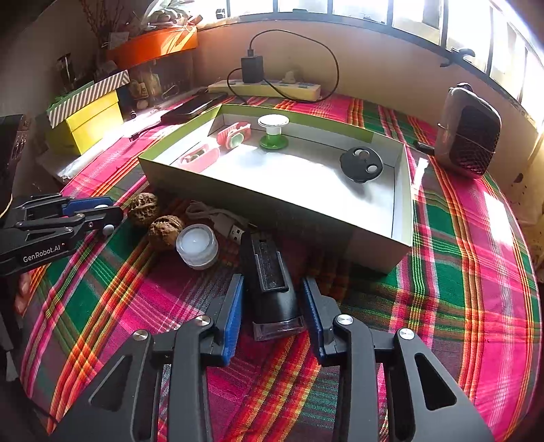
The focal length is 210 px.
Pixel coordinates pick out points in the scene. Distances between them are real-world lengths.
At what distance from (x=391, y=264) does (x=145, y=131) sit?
0.401 meters

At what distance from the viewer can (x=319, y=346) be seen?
0.069 meters

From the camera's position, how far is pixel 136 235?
0.155 metres

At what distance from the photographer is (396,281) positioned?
12.4 centimetres

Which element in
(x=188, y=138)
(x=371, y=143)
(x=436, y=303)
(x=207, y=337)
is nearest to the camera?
(x=207, y=337)

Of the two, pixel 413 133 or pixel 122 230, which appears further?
pixel 413 133

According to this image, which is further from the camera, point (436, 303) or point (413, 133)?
point (413, 133)

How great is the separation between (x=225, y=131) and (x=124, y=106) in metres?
0.458

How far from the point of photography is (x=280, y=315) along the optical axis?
9.8 cm

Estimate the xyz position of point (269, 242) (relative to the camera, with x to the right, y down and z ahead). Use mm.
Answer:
(-1, 8, 125)

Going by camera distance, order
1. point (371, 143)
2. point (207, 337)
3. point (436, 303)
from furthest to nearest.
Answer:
point (371, 143) → point (436, 303) → point (207, 337)

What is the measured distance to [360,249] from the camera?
0.406 feet

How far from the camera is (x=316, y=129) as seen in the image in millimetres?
220

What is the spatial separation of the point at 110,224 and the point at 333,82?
53.0 centimetres

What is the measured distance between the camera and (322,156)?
216 mm

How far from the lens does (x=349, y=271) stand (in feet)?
0.432

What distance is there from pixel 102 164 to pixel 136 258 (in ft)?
0.761

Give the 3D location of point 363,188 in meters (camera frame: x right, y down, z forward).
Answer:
(0.089, -0.038, 0.184)

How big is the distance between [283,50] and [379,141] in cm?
40.7

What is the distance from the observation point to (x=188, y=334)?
0.220 feet

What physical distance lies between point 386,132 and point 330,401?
0.363 metres

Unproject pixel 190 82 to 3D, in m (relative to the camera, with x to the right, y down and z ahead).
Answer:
(-0.240, -0.440, 0.485)
